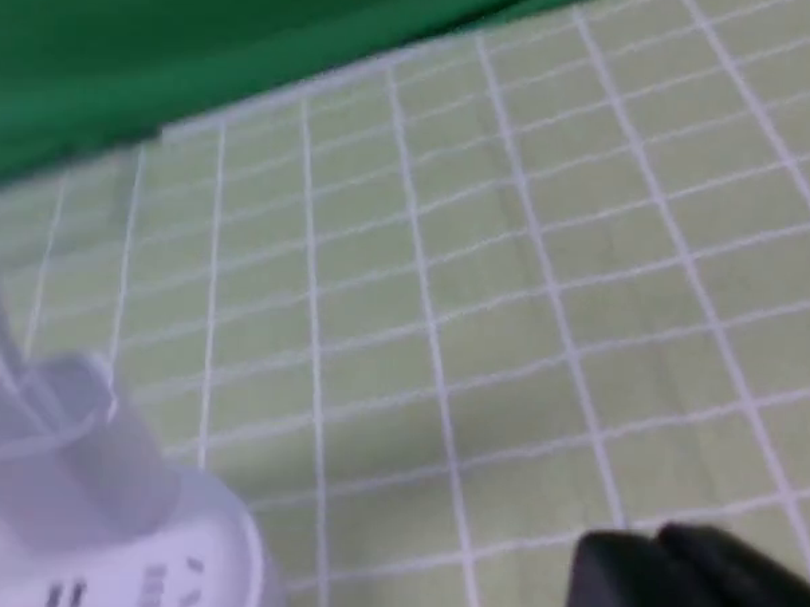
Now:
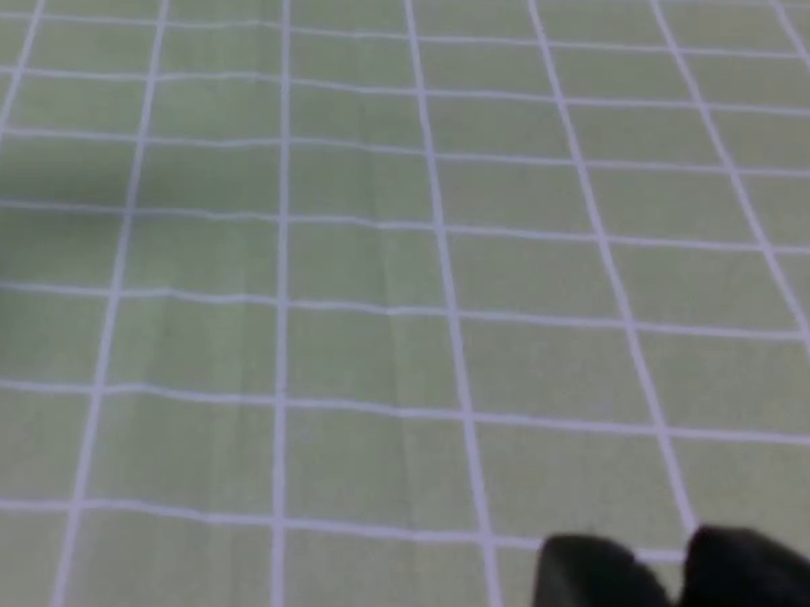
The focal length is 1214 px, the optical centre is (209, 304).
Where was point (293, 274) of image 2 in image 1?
[622, 494]
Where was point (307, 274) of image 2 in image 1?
[636, 491]
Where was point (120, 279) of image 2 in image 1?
[467, 540]
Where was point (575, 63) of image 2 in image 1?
out of view
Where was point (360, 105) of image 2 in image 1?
[628, 289]
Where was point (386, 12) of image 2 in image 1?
[624, 180]
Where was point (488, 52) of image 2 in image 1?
[736, 190]
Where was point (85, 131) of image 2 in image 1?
[391, 396]
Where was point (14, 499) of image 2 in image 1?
out of view
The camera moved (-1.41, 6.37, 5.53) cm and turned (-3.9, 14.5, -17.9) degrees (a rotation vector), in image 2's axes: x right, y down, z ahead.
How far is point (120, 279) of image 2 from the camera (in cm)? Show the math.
In image 1: (467, 540)
Lens distortion: small
Corrected for the turn = (467, 540) rotated by (3.9, -14.5, 17.9) degrees = (90, 472)
Shift in y = 472 − 279 = 193 px
Pixels from centre = 472 − 304 = 168 px
Depth = (focal length × move down − pixels from centre × move ahead) ÷ shift = (1214 × 6.37 − 168 × 5.53) ÷ 193 = (7733.18 − 929.04) ÷ 193 = 6804.14 ÷ 193 = 35.3 cm
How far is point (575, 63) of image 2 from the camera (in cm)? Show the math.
In image 1: out of view, so can't triangulate
Estimated depth ≈ 46.0 cm
